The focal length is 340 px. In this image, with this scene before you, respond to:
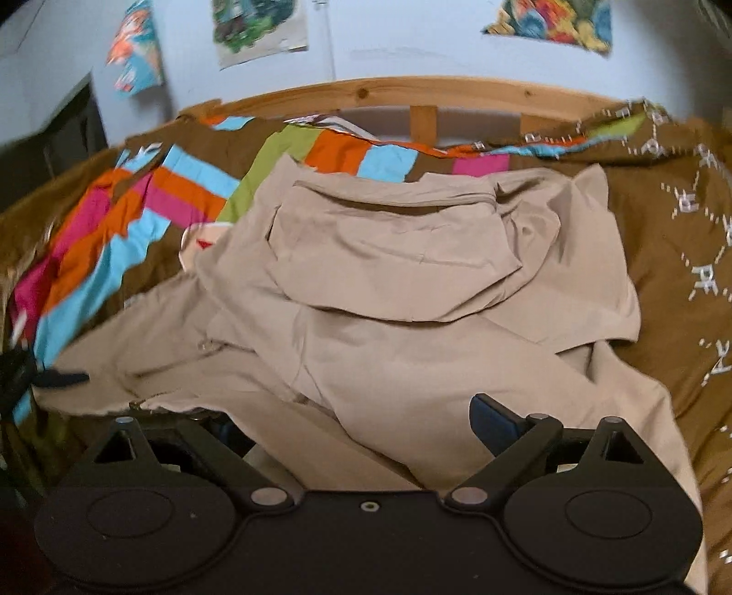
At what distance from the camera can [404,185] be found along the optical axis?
0.370m

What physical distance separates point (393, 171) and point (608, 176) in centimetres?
31.5

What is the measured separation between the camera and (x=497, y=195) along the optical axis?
0.349 m

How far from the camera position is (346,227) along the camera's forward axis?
34.2 cm

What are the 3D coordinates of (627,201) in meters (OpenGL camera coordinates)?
(0.297, 0.134, -0.298)

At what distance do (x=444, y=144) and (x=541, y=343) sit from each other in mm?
445

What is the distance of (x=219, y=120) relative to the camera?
1.737ft

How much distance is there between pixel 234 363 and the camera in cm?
29.5

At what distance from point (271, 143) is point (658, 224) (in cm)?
56.9

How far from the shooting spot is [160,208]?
42.9cm

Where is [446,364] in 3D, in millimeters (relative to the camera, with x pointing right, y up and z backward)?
(60, -37, -265)

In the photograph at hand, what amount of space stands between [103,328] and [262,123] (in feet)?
1.437

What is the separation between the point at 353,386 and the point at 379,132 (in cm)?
50.6

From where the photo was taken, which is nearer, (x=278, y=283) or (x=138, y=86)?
(x=278, y=283)

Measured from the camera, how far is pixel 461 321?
0.294m

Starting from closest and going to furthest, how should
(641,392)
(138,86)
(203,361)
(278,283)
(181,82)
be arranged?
(641,392)
(203,361)
(278,283)
(138,86)
(181,82)

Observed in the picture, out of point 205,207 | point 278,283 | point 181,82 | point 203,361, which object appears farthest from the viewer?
point 181,82

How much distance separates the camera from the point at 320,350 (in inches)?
10.77

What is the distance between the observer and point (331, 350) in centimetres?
27.7

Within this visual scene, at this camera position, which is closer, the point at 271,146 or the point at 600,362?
the point at 600,362

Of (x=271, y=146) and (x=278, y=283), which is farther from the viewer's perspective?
(x=271, y=146)

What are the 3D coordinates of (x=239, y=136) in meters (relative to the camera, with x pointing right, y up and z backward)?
(-0.229, 0.312, -0.502)

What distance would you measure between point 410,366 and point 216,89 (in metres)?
0.856
